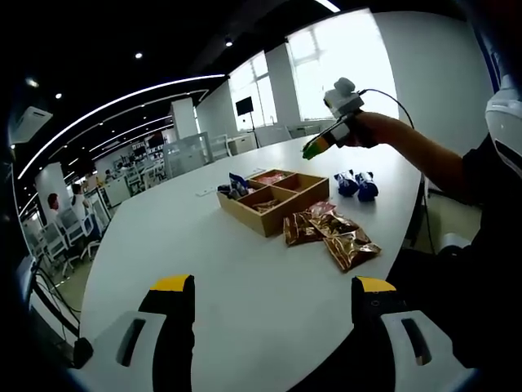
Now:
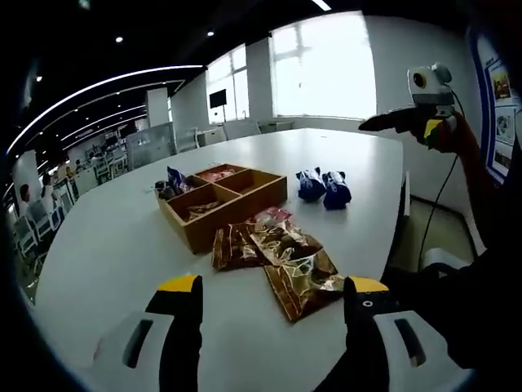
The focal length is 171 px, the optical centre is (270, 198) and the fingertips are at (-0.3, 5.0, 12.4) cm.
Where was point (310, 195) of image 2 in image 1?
[347, 192]
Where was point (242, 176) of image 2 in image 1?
[292, 179]
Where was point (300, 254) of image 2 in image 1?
[345, 230]
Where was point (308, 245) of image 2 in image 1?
[350, 225]
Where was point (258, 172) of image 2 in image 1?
[303, 176]
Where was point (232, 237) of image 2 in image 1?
[296, 222]
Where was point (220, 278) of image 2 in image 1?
[291, 250]
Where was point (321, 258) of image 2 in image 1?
[360, 233]
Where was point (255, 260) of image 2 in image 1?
[315, 236]
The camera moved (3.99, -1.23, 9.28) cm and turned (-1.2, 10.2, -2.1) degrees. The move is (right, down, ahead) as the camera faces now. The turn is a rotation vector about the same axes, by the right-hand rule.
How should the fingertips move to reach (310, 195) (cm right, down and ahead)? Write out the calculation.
Match in image 1: (347, 192)
Lens distortion: small
Without the rotation = (347, 192) rotated by (1.2, -10.2, 2.1) degrees = (313, 191)
Parallax in y = 191 - 195 = -4 px, too small to triangulate
Estimated depth: about 31.0 cm
Right of the camera = (x - centre x) * depth / focal length = (310 - 270) * 31.0 / 171 = 7.3 cm
Down from the camera = (y - centre y) * depth / focal length = (195 - 198) * 31.0 / 171 = -0.5 cm
Offset = (right, down, depth) - fingertips = (7.3, -0.5, 31.0) - (-0.3, 5.0, 12.4) = (7.6, -5.5, 18.6) cm
Between the fingers? no
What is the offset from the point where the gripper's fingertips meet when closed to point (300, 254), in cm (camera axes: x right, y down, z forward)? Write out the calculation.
Match in image 1: (345, 230)
Lens distortion: small
Without the rotation = (345, 230) rotated by (1.2, -10.2, 2.1) degrees = (310, 227)
Parallax in y = 227 - 254 = -27 px
Pixels from centre = 227 - 198 = 29 px
Depth = (focal length * move down - pixels from centre * move ahead) / parallax = (171 * (-1.23) - 29 * 9.28) / (-27) = (-210.33 - 269.12) / (-27) = -479.45 / (-27) = 17.8 cm
Right of the camera: about 3.2 cm
Down from the camera: about 6.1 cm
Offset = (right, down, depth) - fingertips = (3.2, 6.1, 17.8) - (-0.3, 5.0, 12.4) = (3.5, 1.1, 5.4) cm
Between the fingers? no
